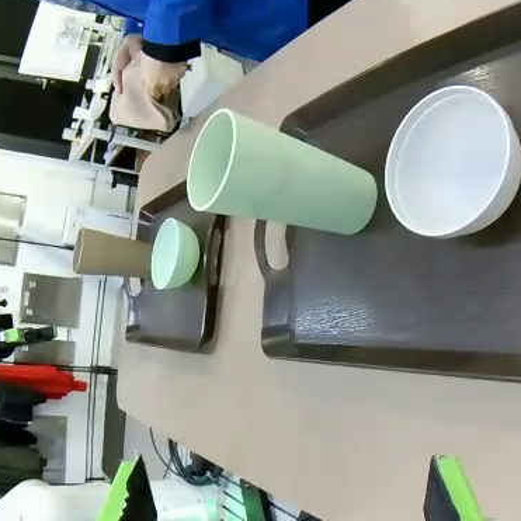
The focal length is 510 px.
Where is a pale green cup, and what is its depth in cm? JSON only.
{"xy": [249, 170], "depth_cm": 37.6}
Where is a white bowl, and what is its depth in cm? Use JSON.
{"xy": [454, 156], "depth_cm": 37.5}
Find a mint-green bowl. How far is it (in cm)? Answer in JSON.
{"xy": [177, 247], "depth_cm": 73.3}
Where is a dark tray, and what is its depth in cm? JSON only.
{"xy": [514, 301], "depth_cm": 33.8}
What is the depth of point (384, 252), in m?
0.453
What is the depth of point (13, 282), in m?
4.070
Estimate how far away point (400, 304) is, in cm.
43.3
